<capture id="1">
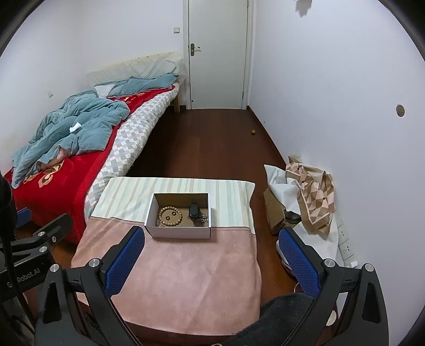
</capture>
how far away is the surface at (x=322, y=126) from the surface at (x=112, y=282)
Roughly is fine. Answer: 102cm
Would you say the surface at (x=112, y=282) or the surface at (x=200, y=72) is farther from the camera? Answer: the surface at (x=200, y=72)
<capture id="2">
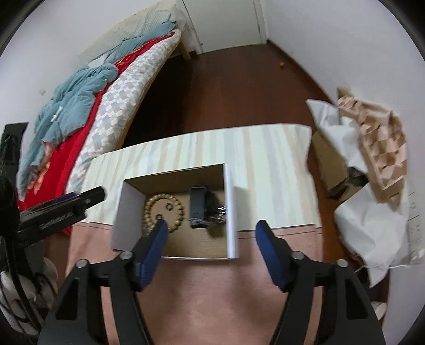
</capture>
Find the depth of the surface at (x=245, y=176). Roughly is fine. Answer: 27cm
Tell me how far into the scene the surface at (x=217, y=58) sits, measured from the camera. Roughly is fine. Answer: 145cm
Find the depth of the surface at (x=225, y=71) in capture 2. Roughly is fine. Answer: 125cm
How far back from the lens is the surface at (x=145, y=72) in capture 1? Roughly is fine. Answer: 171cm
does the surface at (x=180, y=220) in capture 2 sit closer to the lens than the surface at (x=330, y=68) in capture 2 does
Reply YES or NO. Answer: YES
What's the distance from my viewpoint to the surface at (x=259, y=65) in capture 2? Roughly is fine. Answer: 120cm
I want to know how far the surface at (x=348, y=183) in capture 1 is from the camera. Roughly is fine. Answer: 57cm
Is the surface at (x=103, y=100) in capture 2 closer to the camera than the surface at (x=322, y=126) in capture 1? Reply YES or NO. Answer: YES
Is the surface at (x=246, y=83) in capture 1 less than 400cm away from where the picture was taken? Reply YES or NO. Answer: YES
